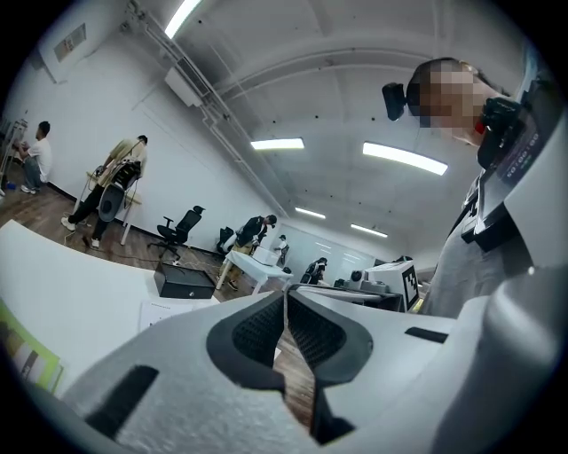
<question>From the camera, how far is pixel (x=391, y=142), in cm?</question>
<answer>187.0 cm</answer>
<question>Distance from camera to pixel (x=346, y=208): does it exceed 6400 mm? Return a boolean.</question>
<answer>false</answer>
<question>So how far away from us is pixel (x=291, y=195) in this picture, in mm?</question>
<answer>5804 mm</answer>
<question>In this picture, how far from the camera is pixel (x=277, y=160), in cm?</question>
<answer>413.5 cm</answer>
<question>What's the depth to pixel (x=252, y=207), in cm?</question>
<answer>487.2 cm</answer>
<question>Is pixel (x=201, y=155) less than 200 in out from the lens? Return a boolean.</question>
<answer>true</answer>
